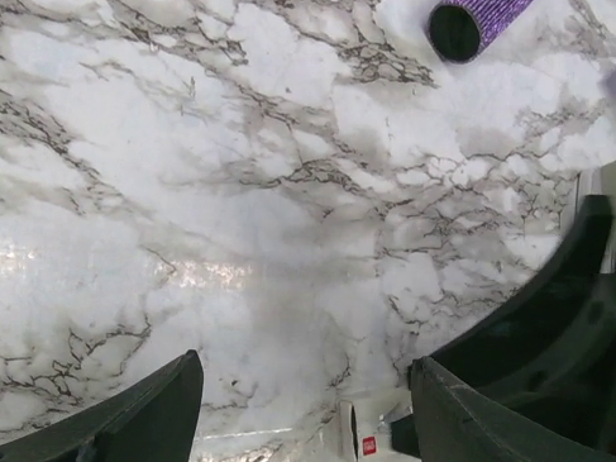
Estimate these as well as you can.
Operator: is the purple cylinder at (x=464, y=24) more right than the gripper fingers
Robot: Yes
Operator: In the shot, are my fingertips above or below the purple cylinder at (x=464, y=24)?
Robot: Below
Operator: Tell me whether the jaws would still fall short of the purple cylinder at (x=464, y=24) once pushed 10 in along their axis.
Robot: No
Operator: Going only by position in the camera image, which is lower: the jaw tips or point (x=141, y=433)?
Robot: Point (x=141, y=433)
